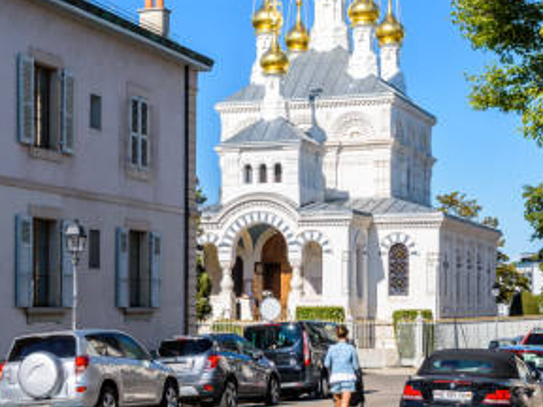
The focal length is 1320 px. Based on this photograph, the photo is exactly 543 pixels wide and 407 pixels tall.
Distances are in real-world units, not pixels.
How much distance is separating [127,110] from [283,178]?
4598 centimetres

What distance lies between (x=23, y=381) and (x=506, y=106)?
8.64 m

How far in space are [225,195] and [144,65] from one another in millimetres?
46632

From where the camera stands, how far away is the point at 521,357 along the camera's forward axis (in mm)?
21824

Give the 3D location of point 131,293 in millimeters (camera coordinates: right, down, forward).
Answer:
(-3396, 2163, 31865)

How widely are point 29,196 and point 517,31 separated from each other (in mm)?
14889

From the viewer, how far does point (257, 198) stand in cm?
7413

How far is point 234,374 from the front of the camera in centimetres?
2611

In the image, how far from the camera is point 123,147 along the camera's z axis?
3134cm

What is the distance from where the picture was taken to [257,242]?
3042 inches

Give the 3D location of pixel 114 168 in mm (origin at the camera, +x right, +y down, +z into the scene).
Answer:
(-3703, -818, 30863)

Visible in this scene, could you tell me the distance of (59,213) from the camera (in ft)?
92.8

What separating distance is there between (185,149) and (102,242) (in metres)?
5.55

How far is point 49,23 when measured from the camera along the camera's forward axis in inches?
1108

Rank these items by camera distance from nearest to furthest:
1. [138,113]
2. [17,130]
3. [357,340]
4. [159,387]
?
[159,387], [17,130], [138,113], [357,340]

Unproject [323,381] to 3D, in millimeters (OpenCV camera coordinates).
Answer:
(1210, 4181, 31338)

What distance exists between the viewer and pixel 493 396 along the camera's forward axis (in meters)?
18.2

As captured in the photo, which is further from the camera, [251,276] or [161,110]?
[251,276]

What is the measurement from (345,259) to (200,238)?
335 inches

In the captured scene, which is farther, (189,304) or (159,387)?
(189,304)

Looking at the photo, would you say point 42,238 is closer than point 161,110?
Yes

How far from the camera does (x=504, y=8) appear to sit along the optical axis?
1446 cm

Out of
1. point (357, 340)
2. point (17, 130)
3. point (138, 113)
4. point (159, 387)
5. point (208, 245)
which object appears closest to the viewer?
point (159, 387)
